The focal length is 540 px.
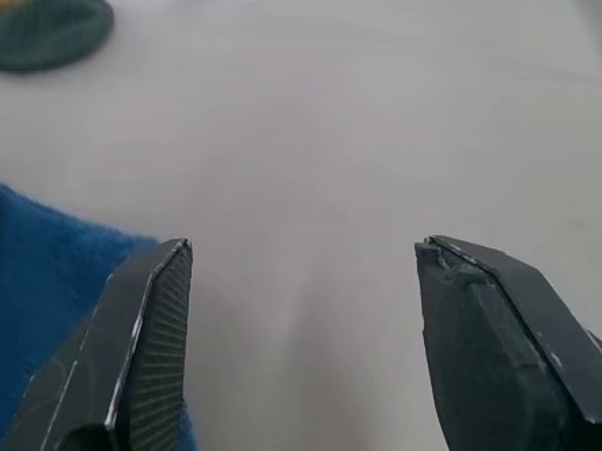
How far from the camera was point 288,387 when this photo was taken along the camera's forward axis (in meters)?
0.14

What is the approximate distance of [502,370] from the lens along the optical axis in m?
0.07

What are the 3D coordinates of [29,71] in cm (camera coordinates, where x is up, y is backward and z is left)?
(7.1, -23.3, 12.5)

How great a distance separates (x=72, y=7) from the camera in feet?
0.84

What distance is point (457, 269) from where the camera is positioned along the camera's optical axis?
8.5 cm

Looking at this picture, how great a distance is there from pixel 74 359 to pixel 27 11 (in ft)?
0.79

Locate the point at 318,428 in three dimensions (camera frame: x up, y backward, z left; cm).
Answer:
(-5.0, -13.6, -0.4)

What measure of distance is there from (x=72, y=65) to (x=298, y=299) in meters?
0.16

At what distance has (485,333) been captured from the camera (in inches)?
2.82

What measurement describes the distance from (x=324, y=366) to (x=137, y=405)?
0.09 meters

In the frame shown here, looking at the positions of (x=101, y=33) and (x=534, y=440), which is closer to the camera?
(x=534, y=440)

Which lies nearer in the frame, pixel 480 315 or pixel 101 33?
pixel 480 315

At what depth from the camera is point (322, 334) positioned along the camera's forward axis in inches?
6.27

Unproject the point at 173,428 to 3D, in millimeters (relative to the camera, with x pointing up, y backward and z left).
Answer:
(-29, -77, 18)

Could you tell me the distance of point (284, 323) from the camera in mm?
161

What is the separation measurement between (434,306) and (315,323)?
74mm

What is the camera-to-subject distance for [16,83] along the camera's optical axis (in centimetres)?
22.6

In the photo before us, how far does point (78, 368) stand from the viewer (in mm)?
63

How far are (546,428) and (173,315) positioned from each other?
51 millimetres

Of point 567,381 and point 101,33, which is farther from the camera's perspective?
point 101,33

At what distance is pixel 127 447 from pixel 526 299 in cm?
5.3
